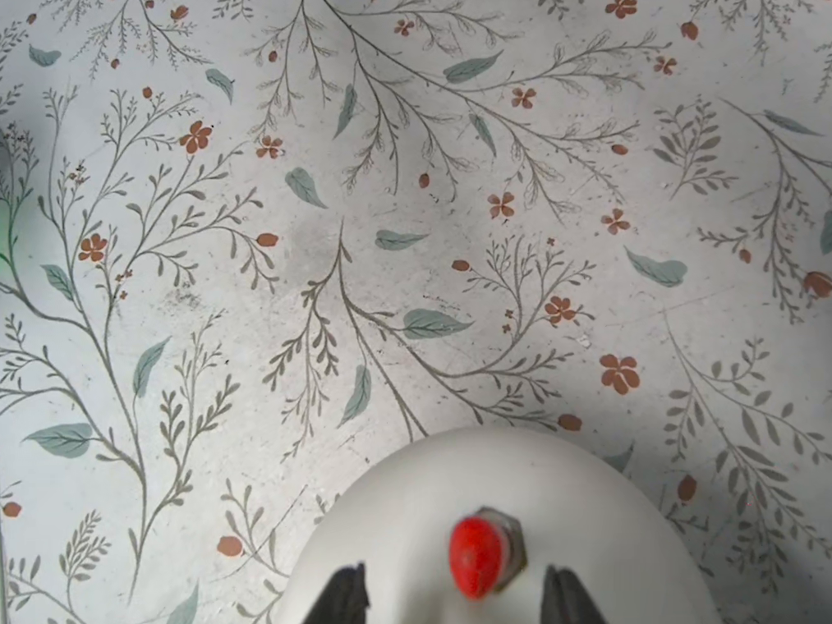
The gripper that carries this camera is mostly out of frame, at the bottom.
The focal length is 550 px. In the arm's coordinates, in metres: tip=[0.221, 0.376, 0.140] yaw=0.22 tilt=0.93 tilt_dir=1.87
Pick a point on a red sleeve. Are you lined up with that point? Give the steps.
Red sleeve: pixel (474, 558)
Spot straight below the gripper: (467, 600)
Offset right in the image ≈ 0.002 m
Offset up in the image ≈ 0.006 m
Image right, in the arm's axes = (cos(yaw), sin(yaw)) = (cos(0.22), sin(0.22)) = (0.976, 0.218)
Image up, in the arm's axes = (-sin(yaw), cos(yaw)) = (-0.218, 0.976)
Move = offset right * image right + offset up * image up = 0.002 * (0.976, 0.218) + 0.006 * (-0.218, 0.976) = (0.001, 0.006) m
Target = tip + move = (0.221, 0.376) + (0.001, 0.006) = (0.222, 0.382) m
Length of the move = sqrt(0.001^2 + 0.006^2) = 0.006 m
Lined up (within 0.02 m)? 0.006 < 0.02, so yes
